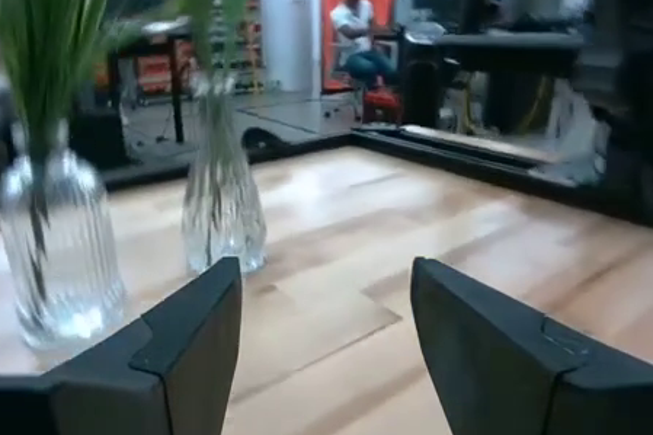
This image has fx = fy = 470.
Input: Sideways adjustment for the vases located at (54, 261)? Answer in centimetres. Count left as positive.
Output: +14.6
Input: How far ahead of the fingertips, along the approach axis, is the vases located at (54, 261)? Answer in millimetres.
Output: 149
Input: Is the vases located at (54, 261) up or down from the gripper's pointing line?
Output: down
